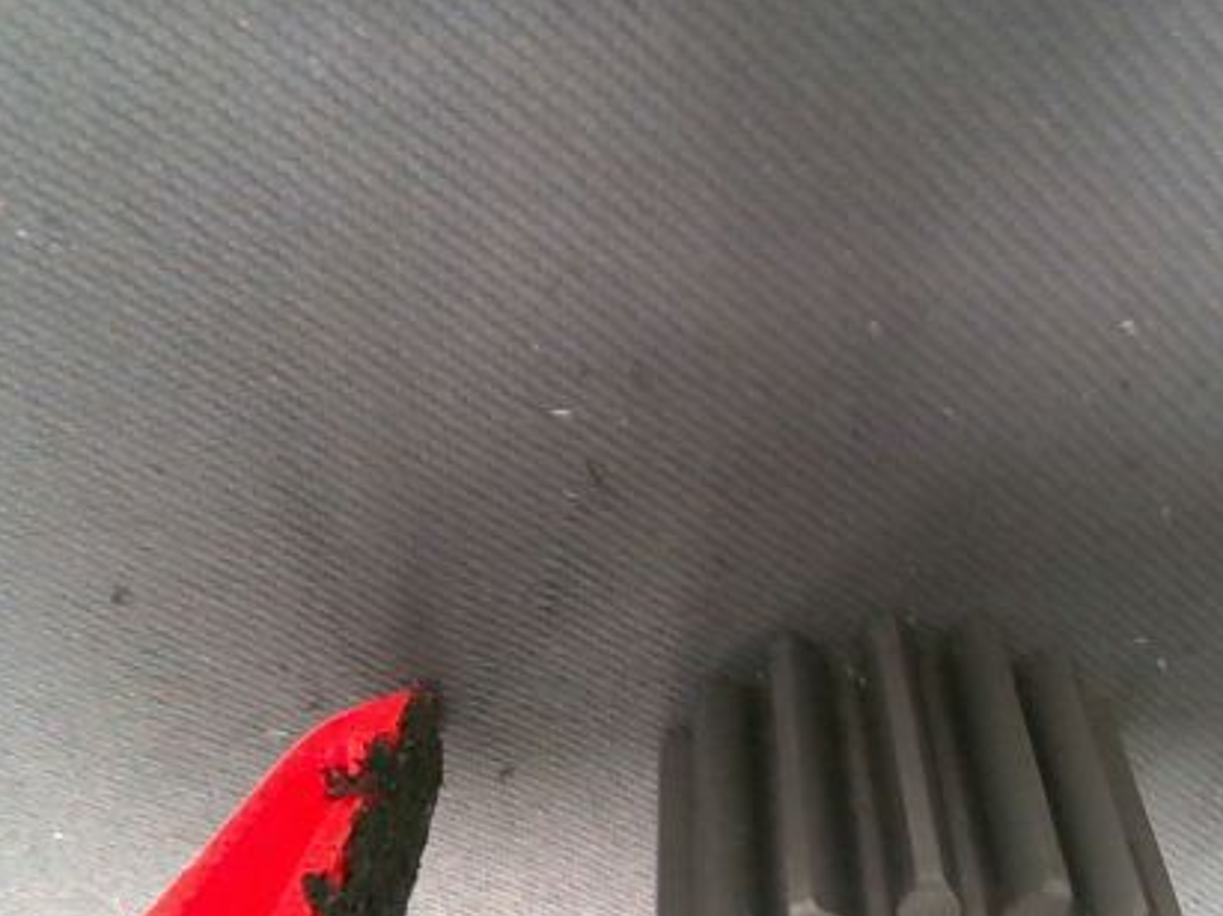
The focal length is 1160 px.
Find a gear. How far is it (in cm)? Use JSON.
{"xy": [917, 911], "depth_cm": 7.5}
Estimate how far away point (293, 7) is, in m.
0.062
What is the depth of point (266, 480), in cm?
8.3
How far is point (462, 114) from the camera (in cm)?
6.6
